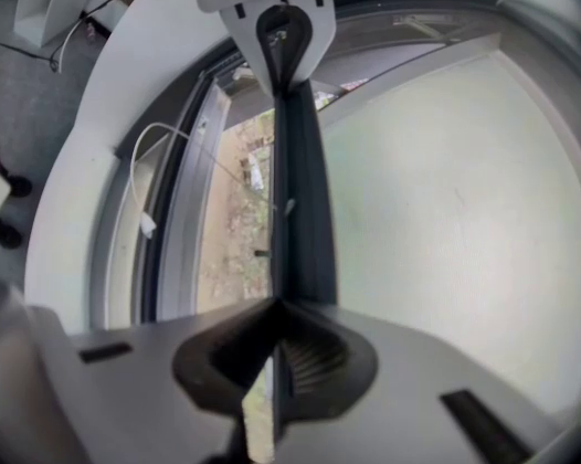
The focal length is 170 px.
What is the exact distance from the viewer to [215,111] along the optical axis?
33.3cm

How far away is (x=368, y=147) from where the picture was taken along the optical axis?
358mm

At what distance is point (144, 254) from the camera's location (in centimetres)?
18.3

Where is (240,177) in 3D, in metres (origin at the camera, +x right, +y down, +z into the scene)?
(-0.537, -0.585, 1.669)

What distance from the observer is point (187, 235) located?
27.1 cm

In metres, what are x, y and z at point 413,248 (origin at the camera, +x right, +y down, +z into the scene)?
(0.229, 0.033, 0.275)

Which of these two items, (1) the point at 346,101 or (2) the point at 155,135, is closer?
(1) the point at 346,101

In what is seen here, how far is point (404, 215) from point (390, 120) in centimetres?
23.7

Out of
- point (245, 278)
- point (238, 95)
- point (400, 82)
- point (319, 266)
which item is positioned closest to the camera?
point (319, 266)

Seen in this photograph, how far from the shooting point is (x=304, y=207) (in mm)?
128

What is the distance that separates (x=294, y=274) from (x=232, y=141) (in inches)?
77.33

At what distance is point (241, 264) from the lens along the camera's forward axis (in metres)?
1.561

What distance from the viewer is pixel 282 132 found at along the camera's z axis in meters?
0.137

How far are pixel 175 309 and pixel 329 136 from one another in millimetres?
553

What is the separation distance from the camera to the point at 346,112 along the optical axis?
39.9 cm

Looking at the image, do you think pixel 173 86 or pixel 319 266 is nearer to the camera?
pixel 319 266

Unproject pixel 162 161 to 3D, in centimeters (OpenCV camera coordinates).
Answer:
(-21.5, -11.6, 22.0)

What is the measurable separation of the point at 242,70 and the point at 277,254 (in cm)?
44.8

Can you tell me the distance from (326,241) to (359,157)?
34.7cm

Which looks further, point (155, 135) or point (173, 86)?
point (155, 135)

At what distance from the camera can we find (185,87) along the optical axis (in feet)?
1.057

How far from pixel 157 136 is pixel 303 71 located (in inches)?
27.03

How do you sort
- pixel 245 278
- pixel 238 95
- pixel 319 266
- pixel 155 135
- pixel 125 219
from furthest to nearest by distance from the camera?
1. pixel 245 278
2. pixel 125 219
3. pixel 155 135
4. pixel 238 95
5. pixel 319 266
